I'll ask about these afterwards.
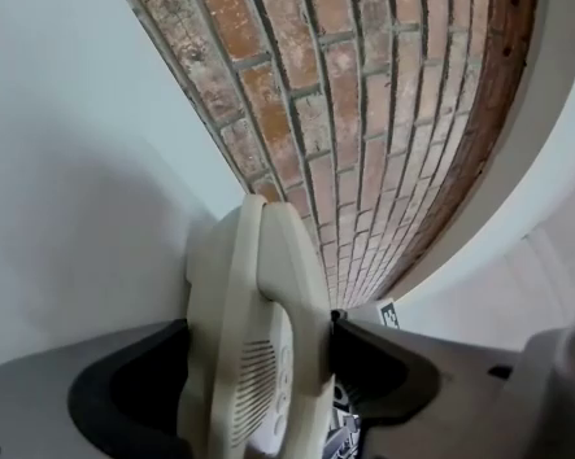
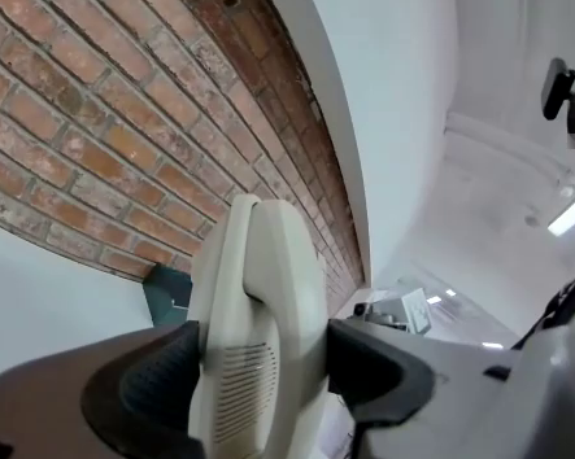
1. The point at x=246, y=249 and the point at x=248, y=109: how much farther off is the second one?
approx. 30.9 cm
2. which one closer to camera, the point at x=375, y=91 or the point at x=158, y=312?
the point at x=158, y=312
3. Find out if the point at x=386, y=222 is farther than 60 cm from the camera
yes
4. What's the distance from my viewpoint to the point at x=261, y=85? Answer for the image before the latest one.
approx. 23.3 cm
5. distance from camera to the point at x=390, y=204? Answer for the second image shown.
approx. 107.5 cm
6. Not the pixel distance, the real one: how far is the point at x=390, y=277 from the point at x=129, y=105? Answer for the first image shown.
approx. 154.3 cm
